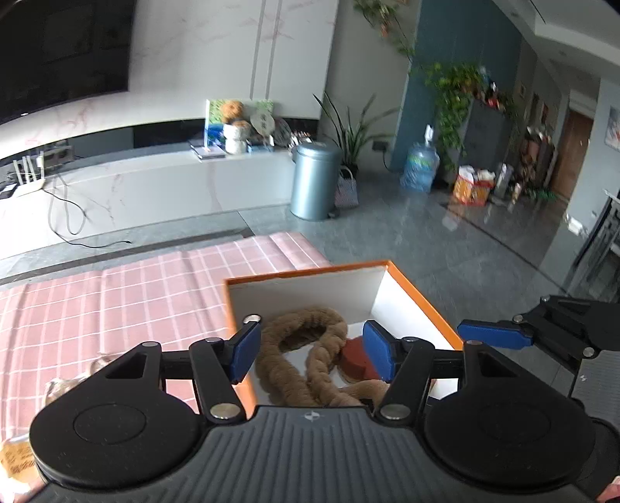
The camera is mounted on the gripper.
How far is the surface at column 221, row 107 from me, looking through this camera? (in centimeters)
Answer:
It's roughly 137.6 cm from the lens.
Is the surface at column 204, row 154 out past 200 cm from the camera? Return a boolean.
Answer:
False
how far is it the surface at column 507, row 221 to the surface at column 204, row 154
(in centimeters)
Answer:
Best guess: 255.4 cm.
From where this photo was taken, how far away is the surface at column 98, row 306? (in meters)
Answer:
The camera is 0.364 m from the surface at column 98, row 306.
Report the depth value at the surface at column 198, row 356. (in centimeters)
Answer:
That's 8.6 cm.
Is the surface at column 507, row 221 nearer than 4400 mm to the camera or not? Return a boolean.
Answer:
True
